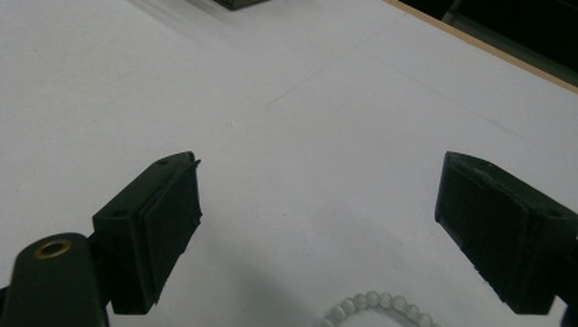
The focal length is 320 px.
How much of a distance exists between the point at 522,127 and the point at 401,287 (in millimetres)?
214

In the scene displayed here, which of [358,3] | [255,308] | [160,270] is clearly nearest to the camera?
[160,270]

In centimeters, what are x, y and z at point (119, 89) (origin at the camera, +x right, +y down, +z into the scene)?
(-9.9, -4.3, 18.7)

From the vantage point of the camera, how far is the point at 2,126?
0.153m

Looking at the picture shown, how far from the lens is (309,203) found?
0.166m

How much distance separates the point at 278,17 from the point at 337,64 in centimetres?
8.2

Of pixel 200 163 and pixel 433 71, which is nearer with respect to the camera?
pixel 200 163

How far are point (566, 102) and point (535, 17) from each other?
1.300 m

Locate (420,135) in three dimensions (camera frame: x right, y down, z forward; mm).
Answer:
(94, -20, 229)

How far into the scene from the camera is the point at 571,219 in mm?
64

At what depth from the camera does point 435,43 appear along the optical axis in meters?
0.349

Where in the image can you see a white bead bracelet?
(379, 312)

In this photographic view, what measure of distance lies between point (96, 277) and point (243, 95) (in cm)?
16.9

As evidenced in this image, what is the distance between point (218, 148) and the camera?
175 mm

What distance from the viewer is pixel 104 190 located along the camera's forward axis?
5.64 inches

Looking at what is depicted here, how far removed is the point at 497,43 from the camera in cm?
141.0

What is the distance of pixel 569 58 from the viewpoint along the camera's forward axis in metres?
1.291

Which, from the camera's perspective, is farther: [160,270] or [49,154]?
[49,154]
